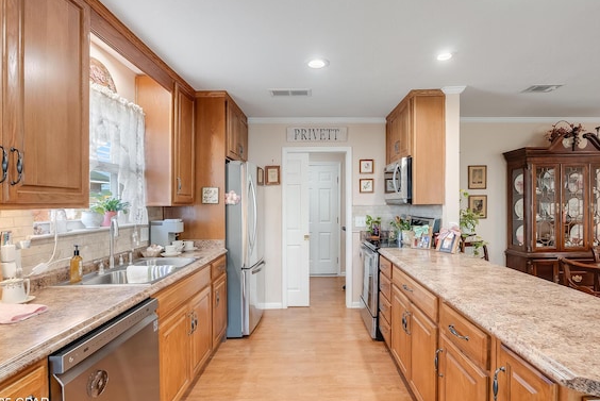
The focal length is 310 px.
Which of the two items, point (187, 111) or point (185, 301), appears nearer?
point (185, 301)

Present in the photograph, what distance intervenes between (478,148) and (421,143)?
5.09 ft

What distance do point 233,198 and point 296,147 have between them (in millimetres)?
1277

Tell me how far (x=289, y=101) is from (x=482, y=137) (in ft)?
8.53

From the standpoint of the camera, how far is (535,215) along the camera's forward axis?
355cm

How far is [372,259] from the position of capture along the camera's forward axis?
3.22 meters

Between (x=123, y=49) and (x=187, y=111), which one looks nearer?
(x=123, y=49)

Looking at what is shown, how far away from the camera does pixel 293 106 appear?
3.53 metres

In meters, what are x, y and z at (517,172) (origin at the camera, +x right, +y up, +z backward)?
(2.70, 0.34, -3.77)

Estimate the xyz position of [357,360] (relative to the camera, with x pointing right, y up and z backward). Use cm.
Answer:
(51, -139, -275)

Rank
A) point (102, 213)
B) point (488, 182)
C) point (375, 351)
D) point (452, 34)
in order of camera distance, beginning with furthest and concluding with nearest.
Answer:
point (488, 182) → point (375, 351) → point (102, 213) → point (452, 34)

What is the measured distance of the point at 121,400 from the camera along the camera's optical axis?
1.46m

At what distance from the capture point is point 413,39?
2031mm

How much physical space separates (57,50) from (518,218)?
14.9 feet

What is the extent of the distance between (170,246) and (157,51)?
156cm

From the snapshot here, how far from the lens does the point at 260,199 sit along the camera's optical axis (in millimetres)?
4116

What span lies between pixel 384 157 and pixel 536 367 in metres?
3.23

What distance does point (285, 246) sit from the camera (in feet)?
13.6

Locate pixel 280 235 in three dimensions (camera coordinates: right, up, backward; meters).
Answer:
(-0.25, -0.46, -4.13)

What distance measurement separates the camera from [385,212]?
13.2 feet

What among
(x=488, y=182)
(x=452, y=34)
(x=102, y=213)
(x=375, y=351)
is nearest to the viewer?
(x=452, y=34)

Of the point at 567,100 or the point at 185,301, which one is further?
the point at 567,100

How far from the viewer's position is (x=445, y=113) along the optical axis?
2.97 metres
